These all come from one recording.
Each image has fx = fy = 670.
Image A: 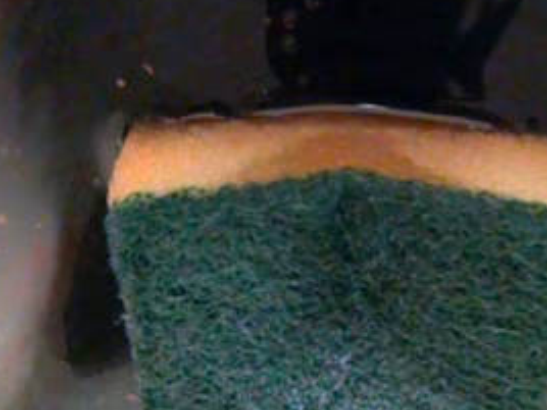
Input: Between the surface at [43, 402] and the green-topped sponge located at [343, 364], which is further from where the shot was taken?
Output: the surface at [43, 402]
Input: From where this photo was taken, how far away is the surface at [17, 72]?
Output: 3.7 in
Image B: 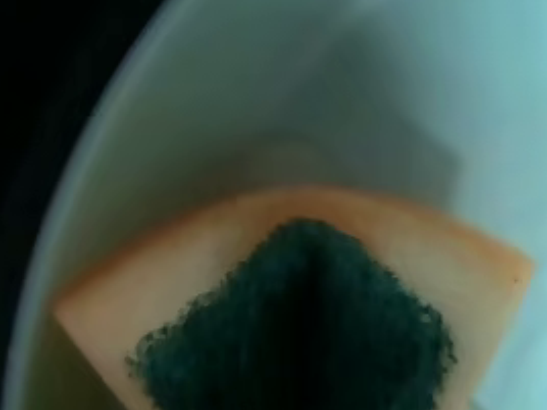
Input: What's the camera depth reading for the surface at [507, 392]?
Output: 3.7 in
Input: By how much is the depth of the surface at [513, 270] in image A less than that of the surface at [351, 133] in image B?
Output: 0.8 in
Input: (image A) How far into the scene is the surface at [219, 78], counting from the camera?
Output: 3.6 in
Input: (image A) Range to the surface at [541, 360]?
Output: 2.9 in
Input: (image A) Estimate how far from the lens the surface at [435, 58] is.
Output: 3.5 in
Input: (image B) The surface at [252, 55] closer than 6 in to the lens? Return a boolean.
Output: true
